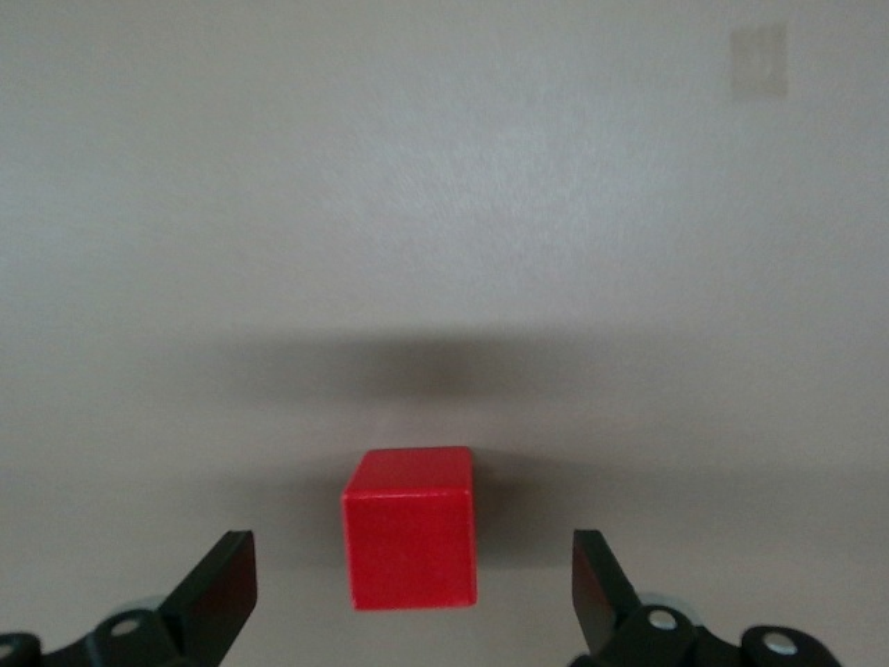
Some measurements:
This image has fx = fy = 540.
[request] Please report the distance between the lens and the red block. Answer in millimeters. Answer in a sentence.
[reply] It's 197 mm away.
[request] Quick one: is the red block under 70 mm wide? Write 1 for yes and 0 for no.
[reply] 1
